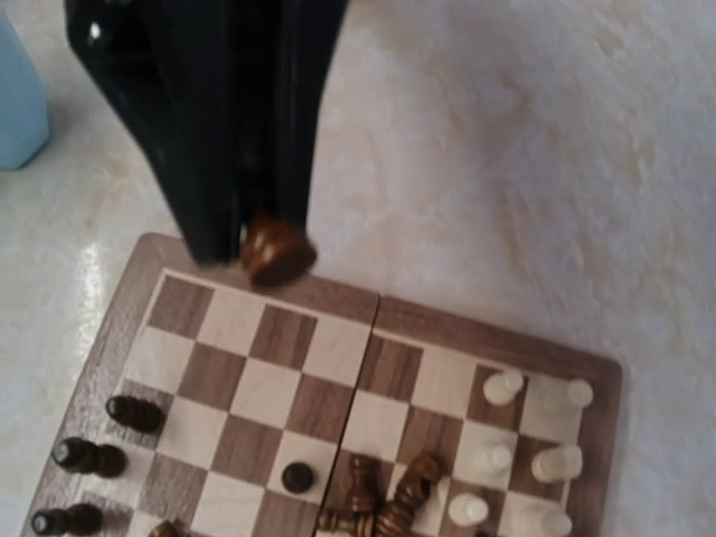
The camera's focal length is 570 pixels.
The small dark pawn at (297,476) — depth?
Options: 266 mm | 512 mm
266 mm
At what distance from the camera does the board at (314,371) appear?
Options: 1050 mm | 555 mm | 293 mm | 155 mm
293 mm
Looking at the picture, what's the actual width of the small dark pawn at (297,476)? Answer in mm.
15 mm
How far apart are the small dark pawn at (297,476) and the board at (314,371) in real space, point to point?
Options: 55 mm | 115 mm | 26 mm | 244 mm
55 mm
